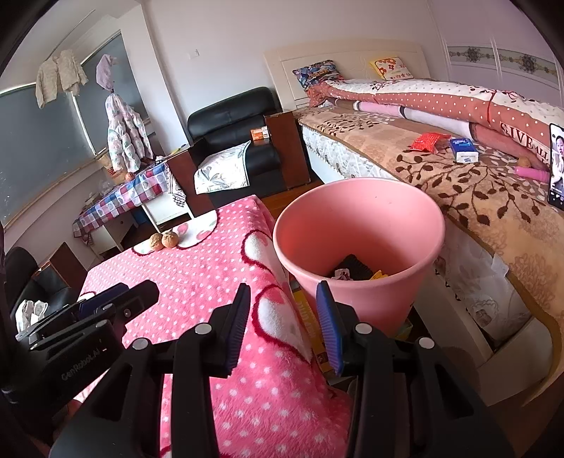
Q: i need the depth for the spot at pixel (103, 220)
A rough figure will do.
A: about 144 centimeters
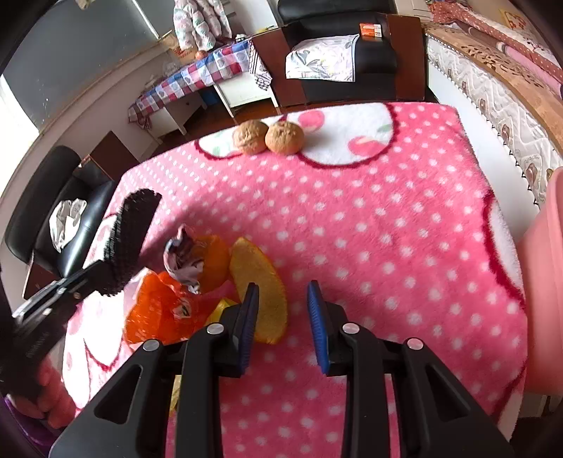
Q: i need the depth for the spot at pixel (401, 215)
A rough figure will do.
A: about 13 centimeters
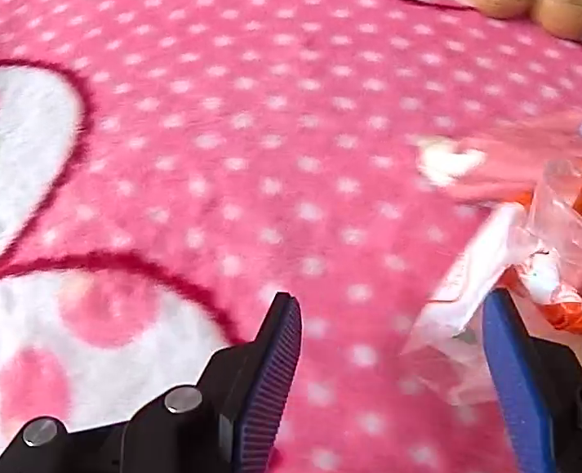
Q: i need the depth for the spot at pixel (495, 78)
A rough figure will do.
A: about 21 centimeters
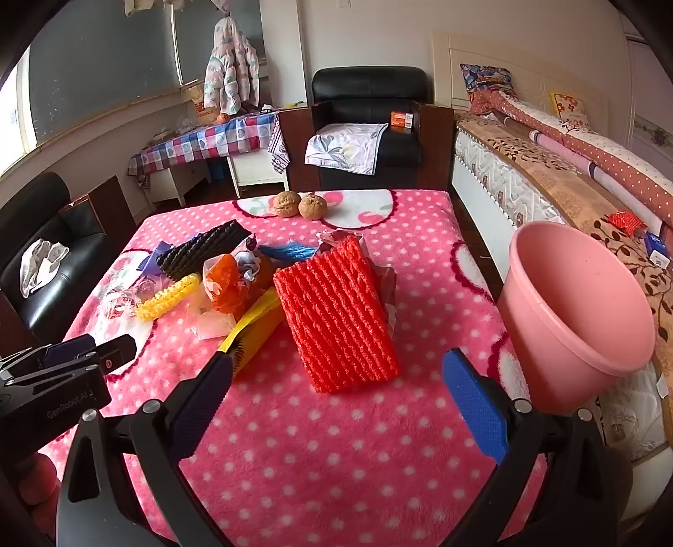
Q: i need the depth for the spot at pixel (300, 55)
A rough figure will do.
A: about 137 centimeters
